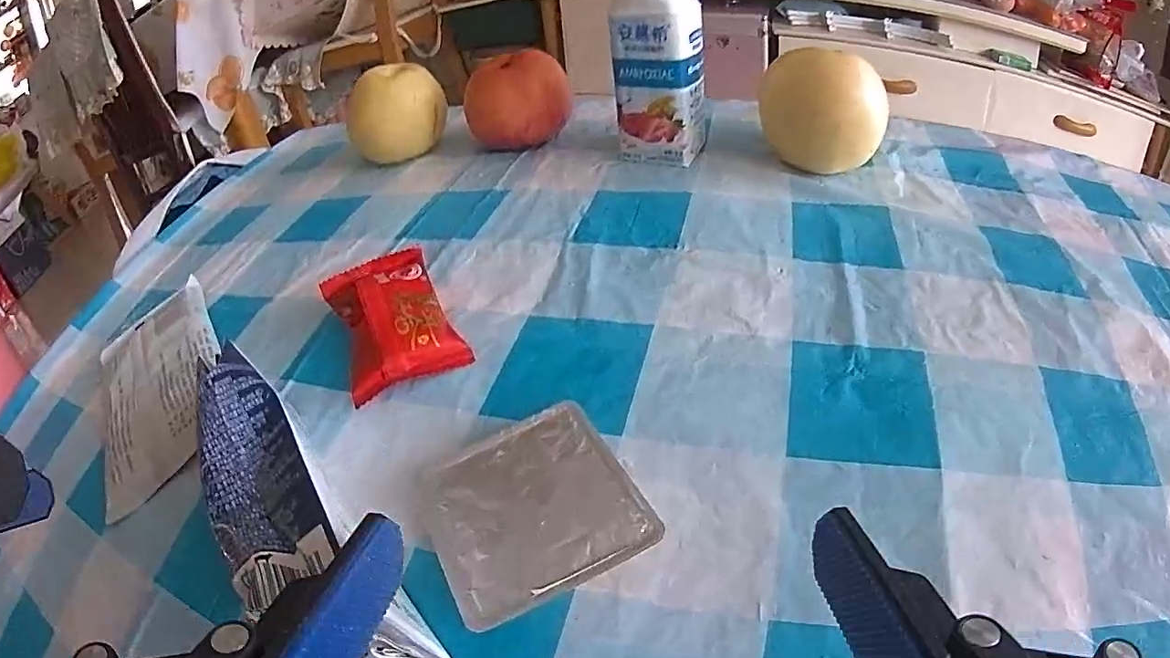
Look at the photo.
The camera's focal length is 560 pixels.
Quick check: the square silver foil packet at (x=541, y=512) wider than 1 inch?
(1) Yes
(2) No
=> 1
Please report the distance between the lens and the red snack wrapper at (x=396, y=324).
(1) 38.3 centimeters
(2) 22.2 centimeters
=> 2
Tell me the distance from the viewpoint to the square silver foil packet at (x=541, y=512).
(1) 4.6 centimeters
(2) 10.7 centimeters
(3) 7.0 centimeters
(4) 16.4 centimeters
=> 4
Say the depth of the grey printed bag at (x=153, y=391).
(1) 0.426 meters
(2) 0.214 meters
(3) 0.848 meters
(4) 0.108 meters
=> 2
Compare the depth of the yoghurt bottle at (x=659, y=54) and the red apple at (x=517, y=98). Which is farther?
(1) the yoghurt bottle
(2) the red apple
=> 2
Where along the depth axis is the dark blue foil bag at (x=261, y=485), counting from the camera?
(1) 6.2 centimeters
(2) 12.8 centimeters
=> 2
